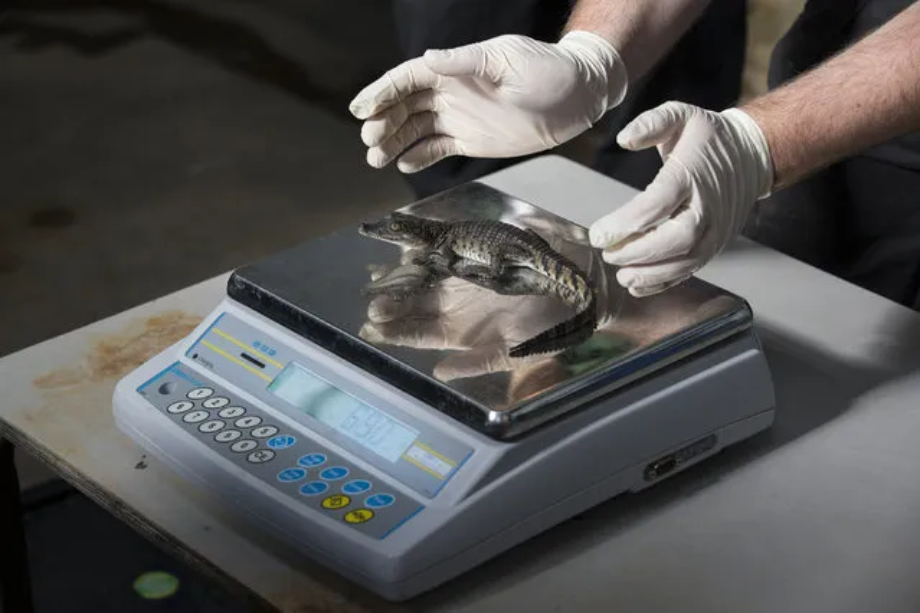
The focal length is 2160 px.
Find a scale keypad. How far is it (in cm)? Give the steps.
Location: (280, 453)
Endpoints: (150, 382), (400, 523)
Size in pixels = sqrt((400 - 150)^2 + (523 - 382)^2) = 287 px
Physical size ≈ 18.3 cm
Distance from the camera = focal length * physical size / size in pixels = 2160 * 18.3 / 287 = 137.7 cm
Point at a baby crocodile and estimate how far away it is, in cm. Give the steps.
Location: (494, 262)
Endpoints: (390, 213), (595, 314)
Size in pixels = sqrt((595 - 390)^2 + (314 - 213)^2) = 229 px
Physical size ≈ 15.8 cm
Distance from the camera = focal length * physical size / size in pixels = 2160 * 15.8 / 229 = 149.0 cm
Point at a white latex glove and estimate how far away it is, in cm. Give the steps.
Location: (490, 98)
Endpoints: (363, 127), (625, 72)
Size in pixels = sqrt((625 - 363)^2 + (127 - 72)^2) = 268 px
Physical size ≈ 19.9 cm
Distance from the camera = focal length * physical size / size in pixels = 2160 * 19.9 / 268 = 160.4 cm
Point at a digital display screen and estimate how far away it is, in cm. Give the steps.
Location: (343, 412)
Endpoints: (278, 376), (406, 448)
Size in pixels = sqrt((406 - 278)^2 + (448 - 376)^2) = 147 px
Physical size ≈ 9.5 cm
Distance from the camera = focal length * physical size / size in pixels = 2160 * 9.5 / 147 = 139.6 cm
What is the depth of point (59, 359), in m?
1.540
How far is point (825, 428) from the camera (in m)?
1.489
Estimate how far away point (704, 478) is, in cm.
143.7
